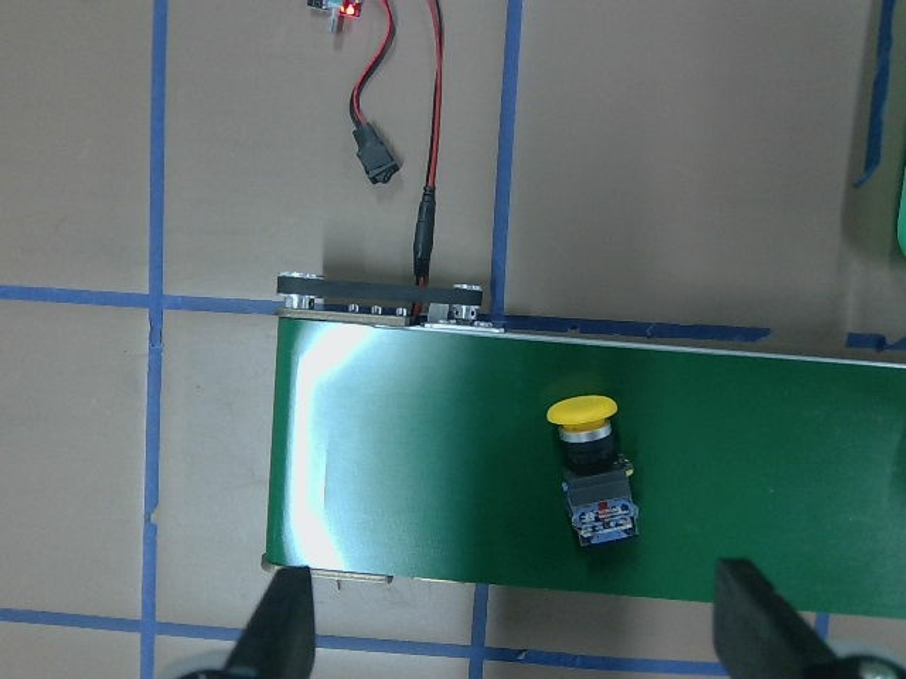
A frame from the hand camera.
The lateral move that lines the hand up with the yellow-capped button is 5.5 cm to the right.
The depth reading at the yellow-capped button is 36.5 cm.
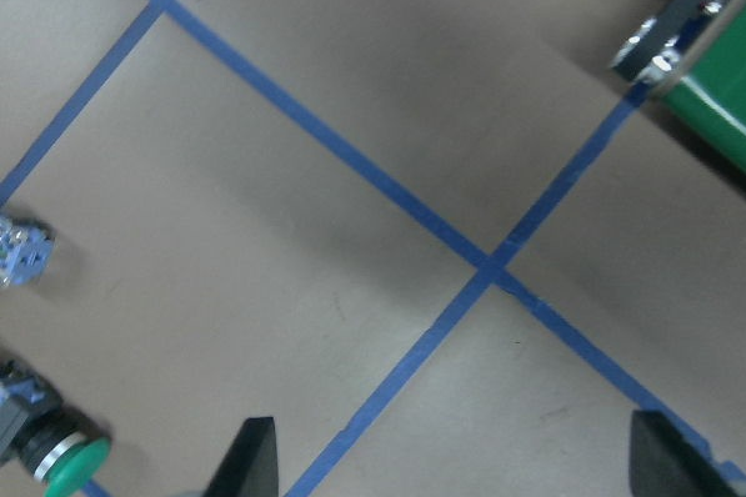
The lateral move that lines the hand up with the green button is 17.8 cm to the left.
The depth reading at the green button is 29.3 cm.
